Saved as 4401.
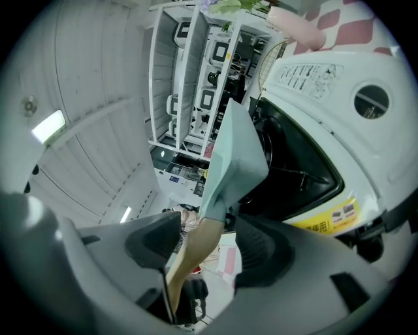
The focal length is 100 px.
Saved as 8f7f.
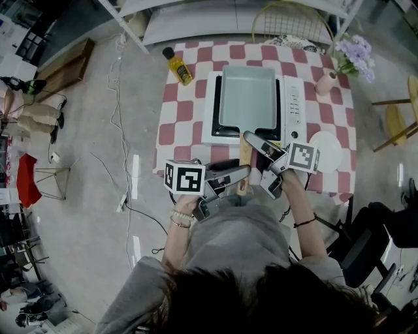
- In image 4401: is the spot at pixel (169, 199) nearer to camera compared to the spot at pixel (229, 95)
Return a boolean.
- false
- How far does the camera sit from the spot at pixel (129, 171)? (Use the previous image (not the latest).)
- 2.40 metres
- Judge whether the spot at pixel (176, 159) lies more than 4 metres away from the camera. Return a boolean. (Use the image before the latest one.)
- true
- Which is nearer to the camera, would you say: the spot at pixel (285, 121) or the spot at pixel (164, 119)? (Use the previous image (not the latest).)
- the spot at pixel (285, 121)
